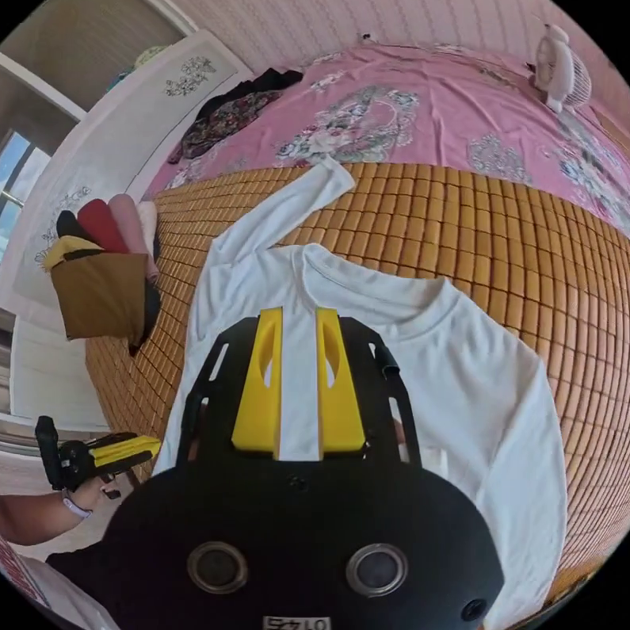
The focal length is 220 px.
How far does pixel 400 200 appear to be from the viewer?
0.277 metres

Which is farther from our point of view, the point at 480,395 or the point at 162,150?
the point at 162,150

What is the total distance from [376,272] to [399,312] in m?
0.057

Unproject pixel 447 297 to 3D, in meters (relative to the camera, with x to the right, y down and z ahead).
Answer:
(0.140, -0.018, 0.213)

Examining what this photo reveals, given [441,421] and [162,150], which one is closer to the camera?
[441,421]

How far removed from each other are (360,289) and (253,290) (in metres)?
0.157

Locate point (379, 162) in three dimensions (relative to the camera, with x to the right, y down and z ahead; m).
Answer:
(0.113, -0.254, 0.313)

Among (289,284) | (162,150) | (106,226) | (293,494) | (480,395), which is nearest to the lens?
(293,494)

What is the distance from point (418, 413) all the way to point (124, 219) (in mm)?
714

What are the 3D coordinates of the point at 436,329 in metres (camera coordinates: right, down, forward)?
(0.127, 0.015, 0.215)

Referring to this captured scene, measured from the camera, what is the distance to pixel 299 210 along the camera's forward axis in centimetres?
33.2

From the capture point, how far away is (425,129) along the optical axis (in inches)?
11.59

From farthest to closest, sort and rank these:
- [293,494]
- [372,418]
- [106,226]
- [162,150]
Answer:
[162,150] > [106,226] > [372,418] > [293,494]

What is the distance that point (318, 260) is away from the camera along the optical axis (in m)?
0.286

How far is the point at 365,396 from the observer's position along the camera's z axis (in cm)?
7.2

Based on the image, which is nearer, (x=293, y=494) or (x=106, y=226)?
(x=293, y=494)

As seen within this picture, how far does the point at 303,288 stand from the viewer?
0.280 m

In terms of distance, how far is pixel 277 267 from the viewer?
30.6 centimetres

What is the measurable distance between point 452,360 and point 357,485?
0.203 metres

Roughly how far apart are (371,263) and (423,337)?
10.9 cm

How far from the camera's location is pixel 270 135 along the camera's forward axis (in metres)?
0.466

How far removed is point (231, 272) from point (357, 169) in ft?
0.884

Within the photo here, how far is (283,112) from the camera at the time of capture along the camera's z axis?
1.617ft
